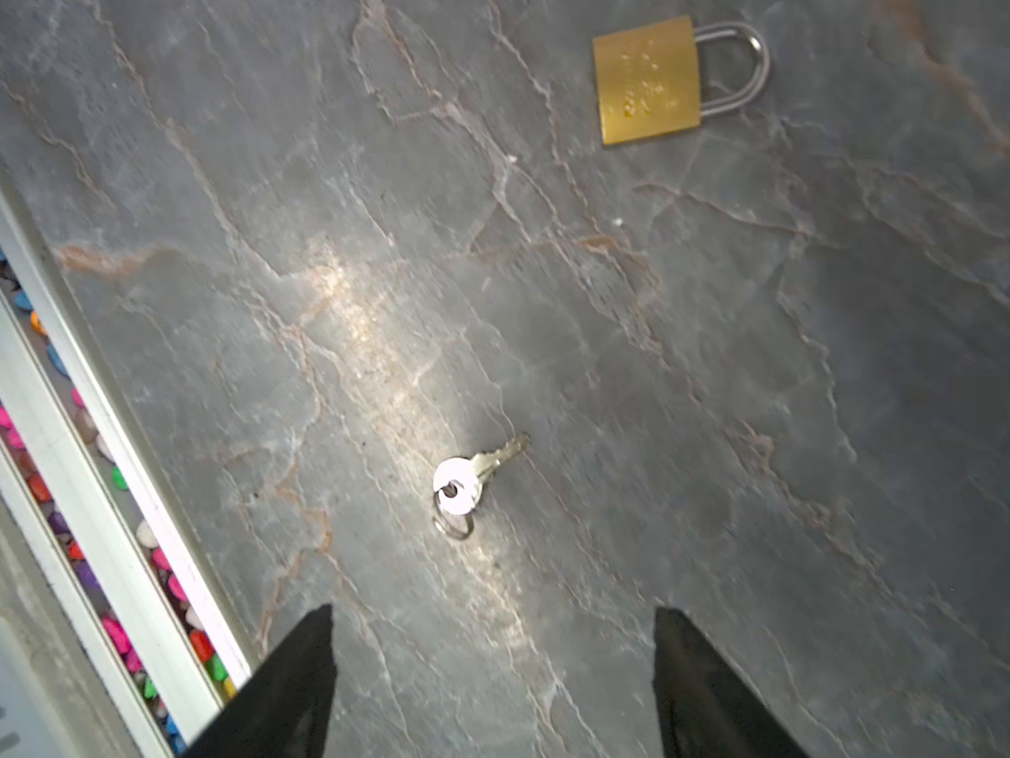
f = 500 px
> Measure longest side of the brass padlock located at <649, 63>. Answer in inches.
1.8 in.
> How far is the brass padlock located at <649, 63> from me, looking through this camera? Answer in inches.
4.8 in.
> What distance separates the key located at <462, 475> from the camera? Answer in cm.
15.1 cm.
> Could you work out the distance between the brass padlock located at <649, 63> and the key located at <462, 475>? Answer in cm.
11.6 cm.
